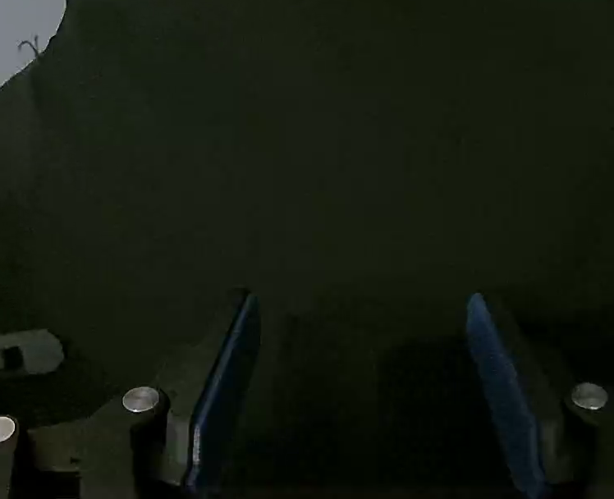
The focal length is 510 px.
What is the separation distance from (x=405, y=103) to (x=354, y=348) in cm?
7.0

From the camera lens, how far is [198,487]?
2.69 inches

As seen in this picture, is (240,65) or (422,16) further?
(240,65)

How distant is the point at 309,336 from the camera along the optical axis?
0.134 meters

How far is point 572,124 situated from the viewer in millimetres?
111

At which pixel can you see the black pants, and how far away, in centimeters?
(349,123), 15.0 centimeters

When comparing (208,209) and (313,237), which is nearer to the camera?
(313,237)

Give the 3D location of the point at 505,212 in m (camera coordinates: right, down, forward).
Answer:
(0.048, -0.008, 0.115)

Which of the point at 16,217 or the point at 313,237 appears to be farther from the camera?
the point at 16,217

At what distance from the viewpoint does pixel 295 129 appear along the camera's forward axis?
0.525 ft

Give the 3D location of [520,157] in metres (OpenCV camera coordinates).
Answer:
(0.053, -0.022, 0.116)

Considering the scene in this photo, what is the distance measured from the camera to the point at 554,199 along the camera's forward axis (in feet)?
0.360

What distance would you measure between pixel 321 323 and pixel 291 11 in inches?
4.49

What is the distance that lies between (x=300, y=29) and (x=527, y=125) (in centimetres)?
9.1

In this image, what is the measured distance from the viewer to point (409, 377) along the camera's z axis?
4.72 inches

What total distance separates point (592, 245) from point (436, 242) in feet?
0.126

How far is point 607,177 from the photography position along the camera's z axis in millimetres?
105

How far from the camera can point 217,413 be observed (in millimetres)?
82
